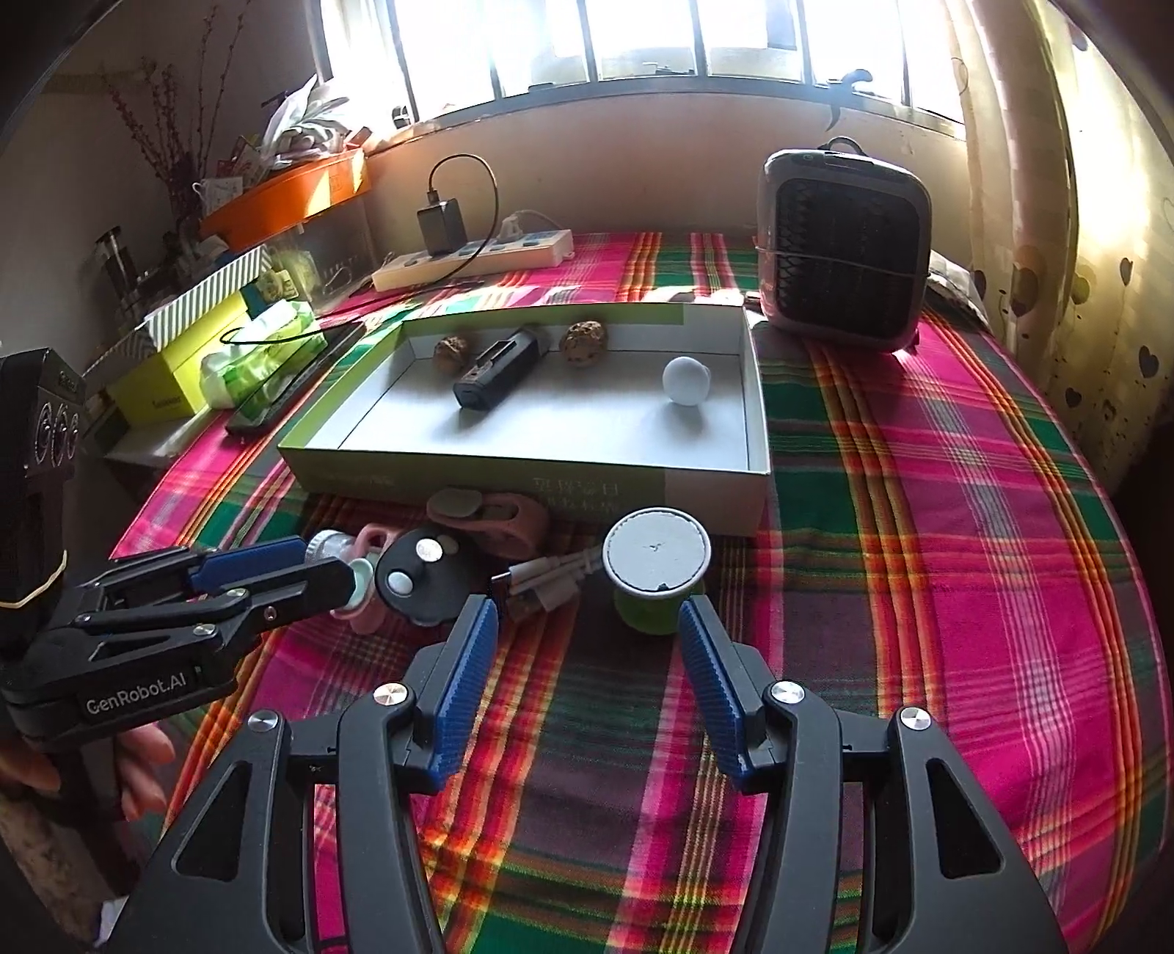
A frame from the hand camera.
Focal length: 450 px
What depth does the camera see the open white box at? 6.8 in
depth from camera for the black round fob 6.3 in
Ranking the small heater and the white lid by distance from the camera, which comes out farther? the small heater
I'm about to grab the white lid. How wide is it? 1.3 in
